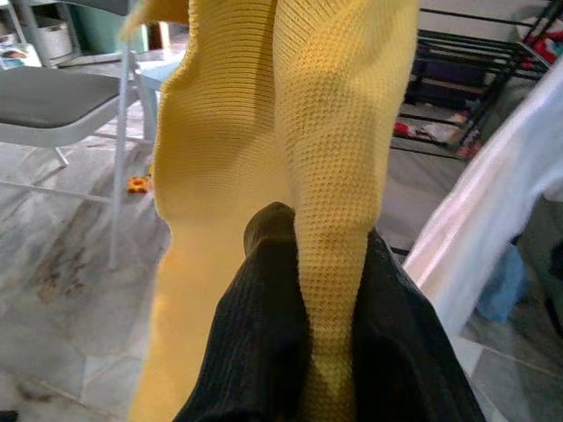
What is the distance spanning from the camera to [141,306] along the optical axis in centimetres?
91.3

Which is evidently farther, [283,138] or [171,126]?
[171,126]

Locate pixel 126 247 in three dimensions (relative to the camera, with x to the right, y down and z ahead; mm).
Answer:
(-457, 116, 1052)

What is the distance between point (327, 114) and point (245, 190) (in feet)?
0.231

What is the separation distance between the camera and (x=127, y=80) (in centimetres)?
90.9

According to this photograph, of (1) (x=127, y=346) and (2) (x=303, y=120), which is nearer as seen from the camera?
(2) (x=303, y=120)

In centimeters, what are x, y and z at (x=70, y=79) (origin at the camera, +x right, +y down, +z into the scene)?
(-56.6, -34.6, 95.7)

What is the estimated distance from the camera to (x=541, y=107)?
393 millimetres

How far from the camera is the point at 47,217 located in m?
1.117

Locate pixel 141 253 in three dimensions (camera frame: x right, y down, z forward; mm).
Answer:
(-408, 133, 1041)

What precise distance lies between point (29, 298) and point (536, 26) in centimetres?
168.3

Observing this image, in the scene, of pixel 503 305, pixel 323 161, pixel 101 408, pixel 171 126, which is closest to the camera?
pixel 323 161

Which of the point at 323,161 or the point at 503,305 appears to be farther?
the point at 503,305

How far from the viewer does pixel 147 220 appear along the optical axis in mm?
1149

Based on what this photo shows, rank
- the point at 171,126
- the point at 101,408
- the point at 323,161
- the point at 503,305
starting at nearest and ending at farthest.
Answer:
the point at 323,161
the point at 171,126
the point at 101,408
the point at 503,305

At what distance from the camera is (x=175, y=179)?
0.429ft

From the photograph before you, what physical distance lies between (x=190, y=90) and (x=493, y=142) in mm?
460

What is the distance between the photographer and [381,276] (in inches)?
2.39

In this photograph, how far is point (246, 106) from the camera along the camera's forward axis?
110 mm

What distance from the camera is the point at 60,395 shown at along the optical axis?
0.759m

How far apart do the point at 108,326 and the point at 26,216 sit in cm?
51.9

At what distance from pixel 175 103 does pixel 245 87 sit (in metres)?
0.022

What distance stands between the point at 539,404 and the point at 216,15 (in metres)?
1.076
